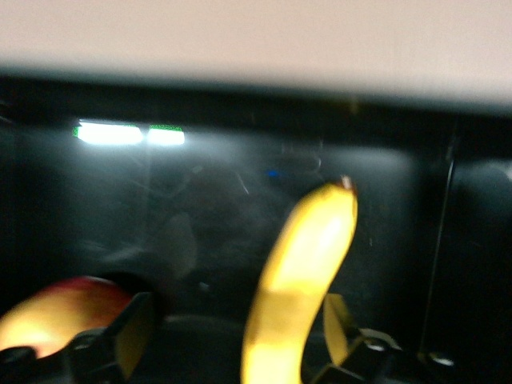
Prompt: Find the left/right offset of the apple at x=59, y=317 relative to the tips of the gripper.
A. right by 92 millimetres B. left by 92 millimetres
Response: B.

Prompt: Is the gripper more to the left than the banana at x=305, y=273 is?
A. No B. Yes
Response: B.

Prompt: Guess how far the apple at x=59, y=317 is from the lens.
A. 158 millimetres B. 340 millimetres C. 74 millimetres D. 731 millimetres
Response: A.

